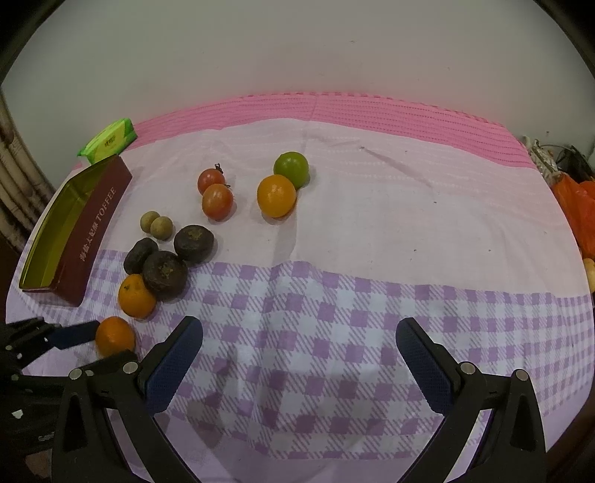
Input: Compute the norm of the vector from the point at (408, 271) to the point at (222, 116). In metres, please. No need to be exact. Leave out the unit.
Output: 0.40
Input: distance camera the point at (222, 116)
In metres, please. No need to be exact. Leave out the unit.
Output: 0.36
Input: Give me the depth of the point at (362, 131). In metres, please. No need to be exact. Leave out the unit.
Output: 0.29
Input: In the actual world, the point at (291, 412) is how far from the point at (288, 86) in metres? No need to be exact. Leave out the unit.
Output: 0.51
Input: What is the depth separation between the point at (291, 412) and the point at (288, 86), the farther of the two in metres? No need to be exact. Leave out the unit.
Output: 0.26
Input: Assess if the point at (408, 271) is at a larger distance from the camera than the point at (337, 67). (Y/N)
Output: N
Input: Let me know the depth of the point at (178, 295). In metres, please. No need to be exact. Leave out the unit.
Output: 0.18
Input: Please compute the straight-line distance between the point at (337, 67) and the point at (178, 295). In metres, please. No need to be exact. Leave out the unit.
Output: 0.46
